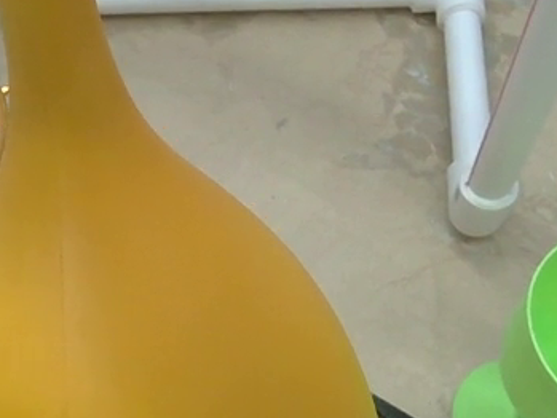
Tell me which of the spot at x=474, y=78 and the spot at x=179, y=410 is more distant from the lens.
the spot at x=474, y=78
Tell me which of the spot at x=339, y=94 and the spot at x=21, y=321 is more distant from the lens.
the spot at x=339, y=94
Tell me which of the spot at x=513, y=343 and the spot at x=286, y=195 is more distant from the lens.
the spot at x=286, y=195
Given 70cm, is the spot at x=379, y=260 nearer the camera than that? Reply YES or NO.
YES
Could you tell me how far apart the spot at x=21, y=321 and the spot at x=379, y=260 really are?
about 40.8cm
